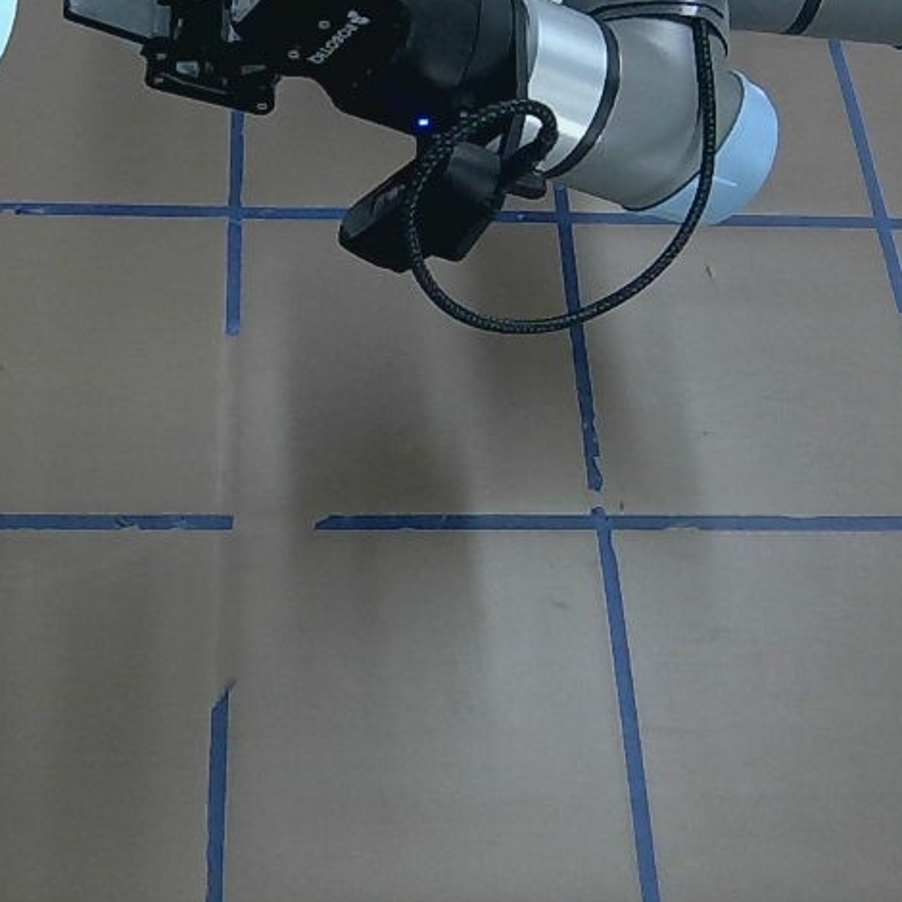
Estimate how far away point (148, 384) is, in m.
0.900
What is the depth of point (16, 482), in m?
0.861
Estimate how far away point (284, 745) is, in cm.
78.3
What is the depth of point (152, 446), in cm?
87.2
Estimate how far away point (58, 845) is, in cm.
75.0
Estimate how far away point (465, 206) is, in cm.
52.0
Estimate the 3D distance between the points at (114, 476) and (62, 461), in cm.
3.6
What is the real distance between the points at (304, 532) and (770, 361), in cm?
35.0
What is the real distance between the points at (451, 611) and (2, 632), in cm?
27.5
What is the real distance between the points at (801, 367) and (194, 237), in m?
0.436
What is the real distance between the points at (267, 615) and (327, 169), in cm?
34.2
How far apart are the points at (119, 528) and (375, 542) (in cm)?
16.3
